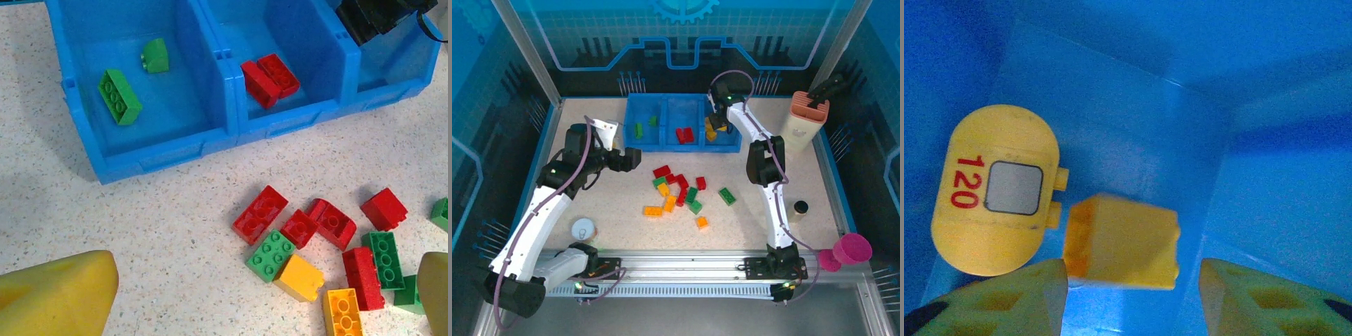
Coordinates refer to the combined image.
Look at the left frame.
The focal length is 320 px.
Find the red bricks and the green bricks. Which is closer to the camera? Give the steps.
Red bricks: at (270, 80), depth: about 43.1 cm
Green bricks: at (120, 97), depth: about 37.8 cm
Depths: 37.8 < 43.1
Closer: green bricks
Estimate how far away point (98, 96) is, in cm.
40.2
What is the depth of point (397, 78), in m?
0.500
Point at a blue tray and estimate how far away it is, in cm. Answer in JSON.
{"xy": [163, 156], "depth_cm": 33.8}
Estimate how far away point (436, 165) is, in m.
0.468
